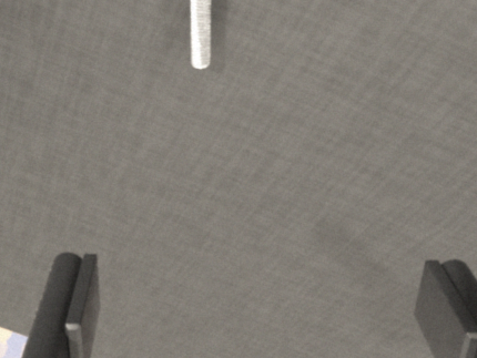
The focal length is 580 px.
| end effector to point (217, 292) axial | 14 centimeters. |
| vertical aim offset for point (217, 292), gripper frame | Down by 13 centimeters. |
